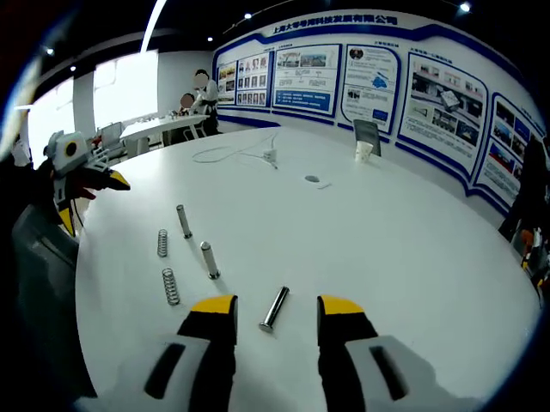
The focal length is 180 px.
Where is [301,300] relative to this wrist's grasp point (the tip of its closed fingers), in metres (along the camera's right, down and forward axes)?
(0.024, 0.045, 0.073)

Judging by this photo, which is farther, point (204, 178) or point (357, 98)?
point (357, 98)

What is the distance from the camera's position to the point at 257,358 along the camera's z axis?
0.137 m

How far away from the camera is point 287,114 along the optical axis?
2487mm

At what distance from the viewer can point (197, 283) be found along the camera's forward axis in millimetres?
203

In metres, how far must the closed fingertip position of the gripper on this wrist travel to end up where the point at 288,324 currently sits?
0.078

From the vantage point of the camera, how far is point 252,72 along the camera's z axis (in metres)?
2.594

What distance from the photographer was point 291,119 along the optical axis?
2.474 metres

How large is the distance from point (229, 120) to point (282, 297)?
423.7 centimetres

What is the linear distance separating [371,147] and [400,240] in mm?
470

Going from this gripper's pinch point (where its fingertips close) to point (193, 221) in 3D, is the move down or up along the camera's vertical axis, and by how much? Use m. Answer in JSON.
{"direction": "up", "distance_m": 0.044}

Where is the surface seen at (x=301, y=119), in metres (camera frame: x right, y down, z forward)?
(0.330, -1.325, 2.349)

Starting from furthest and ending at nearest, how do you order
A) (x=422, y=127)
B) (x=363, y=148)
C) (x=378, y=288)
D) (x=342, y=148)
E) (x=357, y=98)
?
(x=357, y=98) > (x=422, y=127) > (x=342, y=148) > (x=363, y=148) > (x=378, y=288)

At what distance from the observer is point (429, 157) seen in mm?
1309

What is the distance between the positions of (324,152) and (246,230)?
0.562m

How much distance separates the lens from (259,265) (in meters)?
0.238

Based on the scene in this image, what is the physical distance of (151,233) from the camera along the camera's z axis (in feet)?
0.868

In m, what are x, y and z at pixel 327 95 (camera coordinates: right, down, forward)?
(0.625, -1.466, 1.881)

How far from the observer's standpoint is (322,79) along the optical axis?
181.3cm

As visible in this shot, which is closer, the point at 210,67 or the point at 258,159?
the point at 258,159

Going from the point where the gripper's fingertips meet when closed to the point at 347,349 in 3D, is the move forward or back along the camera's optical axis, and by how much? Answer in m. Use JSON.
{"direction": "back", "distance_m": 0.075}

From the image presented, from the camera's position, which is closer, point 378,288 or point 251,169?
point 378,288

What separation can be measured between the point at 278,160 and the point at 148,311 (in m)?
0.536

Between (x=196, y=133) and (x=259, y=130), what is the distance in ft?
4.480

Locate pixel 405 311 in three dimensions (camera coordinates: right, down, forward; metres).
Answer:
(0.174, 0.136, 0.175)

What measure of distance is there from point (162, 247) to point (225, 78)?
4423 millimetres

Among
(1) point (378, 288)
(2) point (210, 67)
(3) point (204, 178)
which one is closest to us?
(1) point (378, 288)
